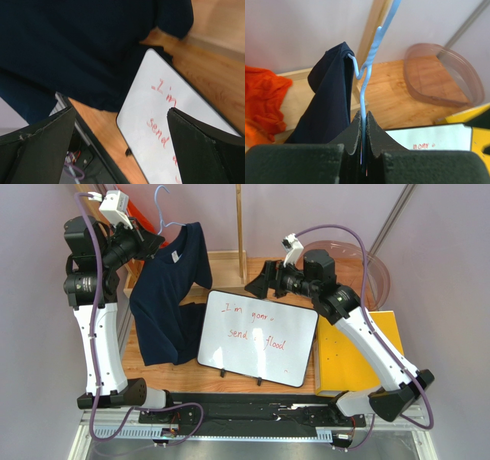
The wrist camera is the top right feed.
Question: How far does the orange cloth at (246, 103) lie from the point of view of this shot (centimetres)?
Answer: 54.8

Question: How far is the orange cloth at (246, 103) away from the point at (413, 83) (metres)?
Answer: 0.732

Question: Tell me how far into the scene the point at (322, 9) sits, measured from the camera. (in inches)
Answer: 20.2

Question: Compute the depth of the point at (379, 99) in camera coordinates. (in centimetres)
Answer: 76.8

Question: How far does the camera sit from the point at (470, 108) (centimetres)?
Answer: 76.1

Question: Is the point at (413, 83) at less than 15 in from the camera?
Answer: No.

